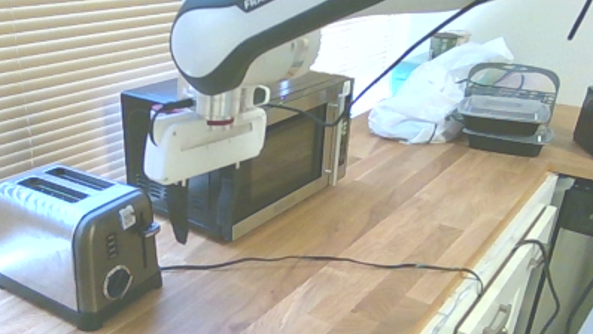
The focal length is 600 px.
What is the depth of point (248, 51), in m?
0.563
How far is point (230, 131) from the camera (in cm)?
79.5
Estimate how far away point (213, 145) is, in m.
0.775
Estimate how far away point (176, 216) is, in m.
0.796
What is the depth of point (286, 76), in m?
0.666
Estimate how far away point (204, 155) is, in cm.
76.9
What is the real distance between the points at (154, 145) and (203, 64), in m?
0.156
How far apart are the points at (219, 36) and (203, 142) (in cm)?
20.3
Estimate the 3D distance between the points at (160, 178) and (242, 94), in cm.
14.5
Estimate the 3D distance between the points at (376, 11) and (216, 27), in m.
0.147
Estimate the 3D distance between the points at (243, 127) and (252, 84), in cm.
17.7
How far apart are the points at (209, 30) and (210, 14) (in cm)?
1.5
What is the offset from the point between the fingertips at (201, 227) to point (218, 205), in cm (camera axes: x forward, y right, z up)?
2.3, 2.3, 3.2
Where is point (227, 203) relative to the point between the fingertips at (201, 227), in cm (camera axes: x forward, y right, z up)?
1.0, 3.6, 3.4
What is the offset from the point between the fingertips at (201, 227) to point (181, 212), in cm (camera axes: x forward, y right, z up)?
-6.2, -2.6, 1.9
